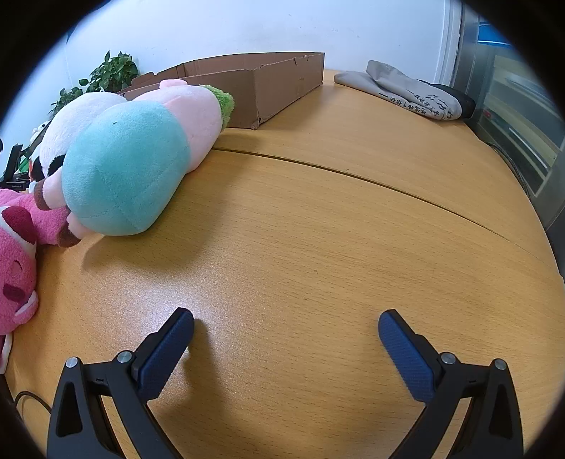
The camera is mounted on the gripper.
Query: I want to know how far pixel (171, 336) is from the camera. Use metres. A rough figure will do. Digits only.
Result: 0.08
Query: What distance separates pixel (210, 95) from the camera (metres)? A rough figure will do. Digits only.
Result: 0.17
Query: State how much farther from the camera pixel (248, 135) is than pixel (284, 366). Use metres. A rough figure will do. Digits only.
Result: 0.15
